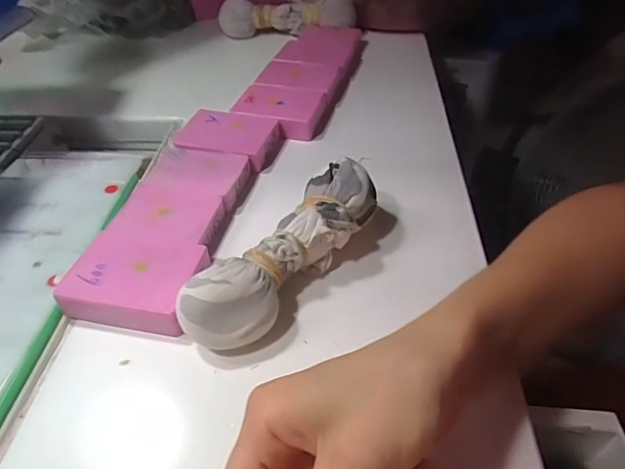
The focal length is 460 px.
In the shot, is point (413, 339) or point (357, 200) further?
point (357, 200)

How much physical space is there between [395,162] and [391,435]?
0.268 meters

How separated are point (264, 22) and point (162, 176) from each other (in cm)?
32.6

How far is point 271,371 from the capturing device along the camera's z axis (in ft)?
0.821

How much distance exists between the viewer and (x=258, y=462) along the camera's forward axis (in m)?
0.168

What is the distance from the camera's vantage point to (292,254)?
0.271 m

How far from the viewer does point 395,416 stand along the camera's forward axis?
0.521ft

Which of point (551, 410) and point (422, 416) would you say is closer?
point (422, 416)

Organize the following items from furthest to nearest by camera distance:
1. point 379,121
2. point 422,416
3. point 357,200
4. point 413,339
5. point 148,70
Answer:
point 148,70, point 379,121, point 357,200, point 413,339, point 422,416

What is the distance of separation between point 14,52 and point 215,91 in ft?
0.966

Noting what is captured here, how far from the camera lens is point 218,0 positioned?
64.8 centimetres

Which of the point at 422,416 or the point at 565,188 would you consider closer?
the point at 422,416

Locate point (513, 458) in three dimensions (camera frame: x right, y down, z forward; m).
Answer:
(0.093, 0.104, 0.215)

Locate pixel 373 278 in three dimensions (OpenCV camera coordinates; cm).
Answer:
(3.9, 2.9, 29.8)

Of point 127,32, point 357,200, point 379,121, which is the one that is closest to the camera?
point 357,200

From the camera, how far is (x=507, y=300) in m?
0.212

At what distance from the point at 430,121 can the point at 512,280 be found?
26.0 cm

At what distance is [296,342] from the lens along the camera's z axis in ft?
0.854

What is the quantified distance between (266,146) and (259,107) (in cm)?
5.8

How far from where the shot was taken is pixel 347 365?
182 mm

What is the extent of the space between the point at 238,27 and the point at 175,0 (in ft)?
0.317

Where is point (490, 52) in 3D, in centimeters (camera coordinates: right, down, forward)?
(23.8, -24.4, 65.0)

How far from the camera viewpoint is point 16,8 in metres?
0.374
